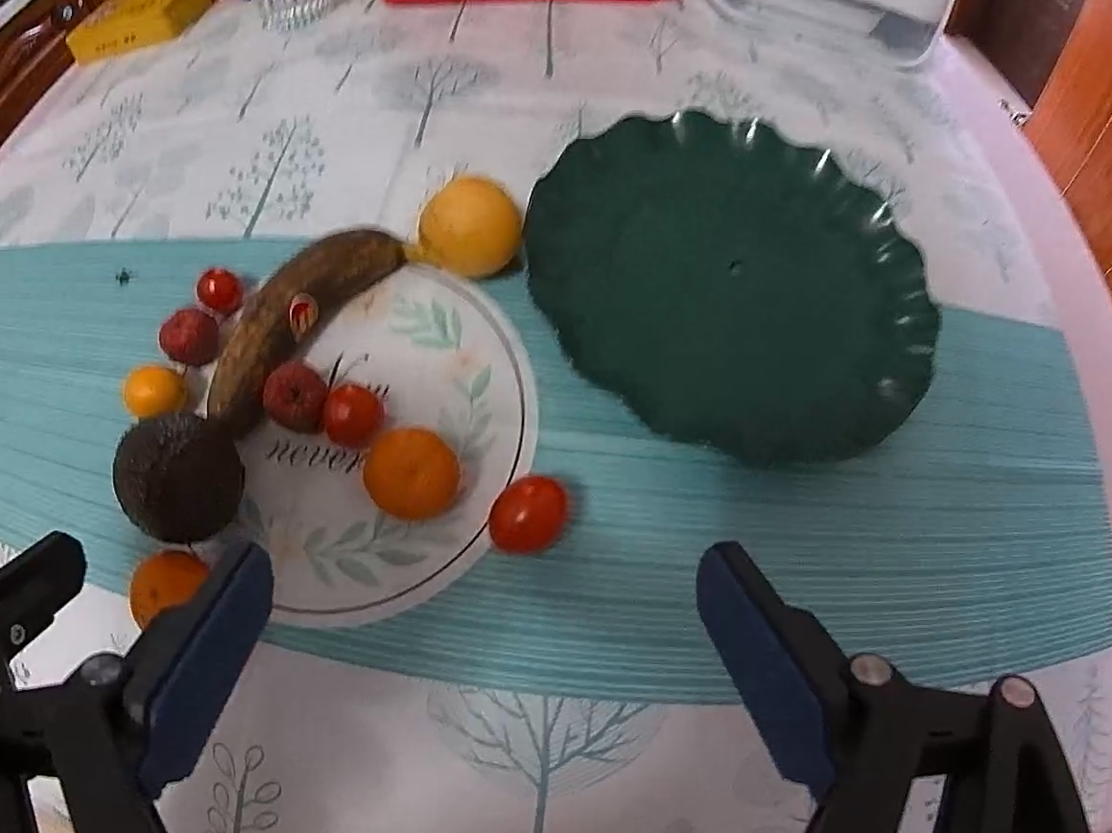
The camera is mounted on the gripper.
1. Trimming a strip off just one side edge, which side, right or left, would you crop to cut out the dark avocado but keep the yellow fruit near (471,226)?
left
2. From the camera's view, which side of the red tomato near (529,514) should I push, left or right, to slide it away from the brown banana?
left
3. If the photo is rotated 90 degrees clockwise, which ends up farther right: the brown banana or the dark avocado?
the brown banana
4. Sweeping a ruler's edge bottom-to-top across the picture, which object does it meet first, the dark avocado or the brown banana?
the dark avocado
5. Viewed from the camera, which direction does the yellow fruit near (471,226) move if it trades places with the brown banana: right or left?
left
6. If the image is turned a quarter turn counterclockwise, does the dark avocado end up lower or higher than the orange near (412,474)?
lower
